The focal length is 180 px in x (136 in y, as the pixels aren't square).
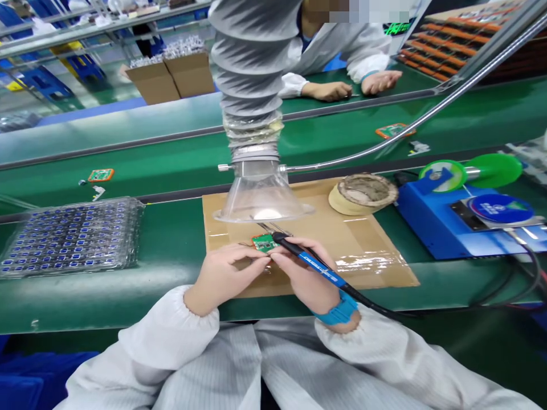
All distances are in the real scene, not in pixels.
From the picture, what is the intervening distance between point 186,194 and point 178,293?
12.00 inches

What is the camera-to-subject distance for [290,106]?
0.754 metres

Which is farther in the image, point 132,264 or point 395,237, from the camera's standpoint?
point 395,237

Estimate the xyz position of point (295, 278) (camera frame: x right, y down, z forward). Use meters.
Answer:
(0.028, 0.137, 0.268)

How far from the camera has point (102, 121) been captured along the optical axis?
2.157 feet

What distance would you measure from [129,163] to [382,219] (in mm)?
755

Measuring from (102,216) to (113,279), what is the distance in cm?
20.6

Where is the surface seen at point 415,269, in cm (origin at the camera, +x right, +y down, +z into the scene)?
(25.2, 15.9, 42.1)

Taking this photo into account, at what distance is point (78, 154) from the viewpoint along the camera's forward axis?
19.66 inches

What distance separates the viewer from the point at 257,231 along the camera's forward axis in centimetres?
40.2

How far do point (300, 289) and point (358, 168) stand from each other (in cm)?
112.7

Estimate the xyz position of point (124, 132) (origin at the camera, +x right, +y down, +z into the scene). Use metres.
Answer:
(-0.642, -0.422, 0.655)

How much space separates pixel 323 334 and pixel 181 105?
1.036m

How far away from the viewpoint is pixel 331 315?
0.270 meters

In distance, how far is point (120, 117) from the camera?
67.1 centimetres

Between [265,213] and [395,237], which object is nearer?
[265,213]

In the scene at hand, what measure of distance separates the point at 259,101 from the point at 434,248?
44.7cm

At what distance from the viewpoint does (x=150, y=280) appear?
331 mm

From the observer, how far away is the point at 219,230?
1.299 ft

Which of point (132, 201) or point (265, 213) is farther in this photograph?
point (132, 201)

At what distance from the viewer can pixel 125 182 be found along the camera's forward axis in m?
0.495
